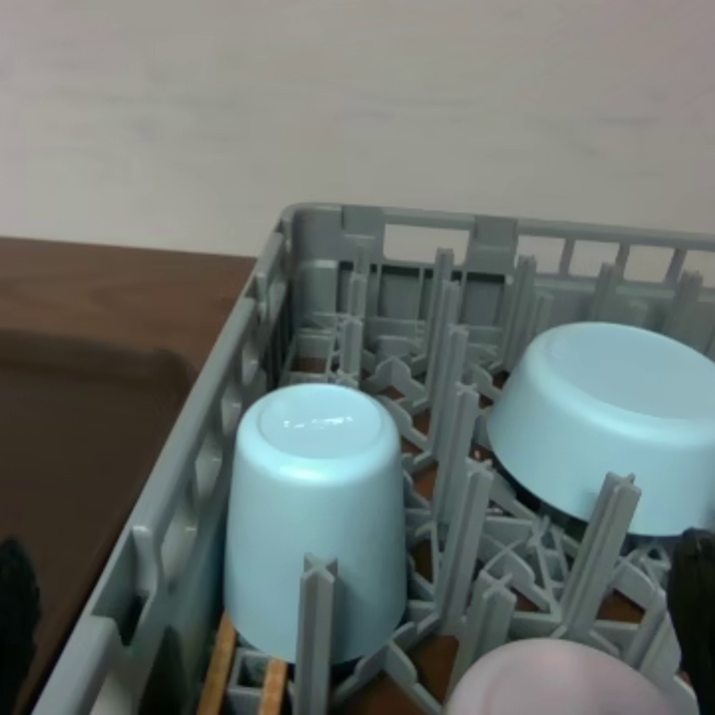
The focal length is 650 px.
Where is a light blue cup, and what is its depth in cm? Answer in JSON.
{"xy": [314, 505], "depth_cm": 20.9}
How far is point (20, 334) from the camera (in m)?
0.453
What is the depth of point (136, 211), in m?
0.616
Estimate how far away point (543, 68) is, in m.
0.522
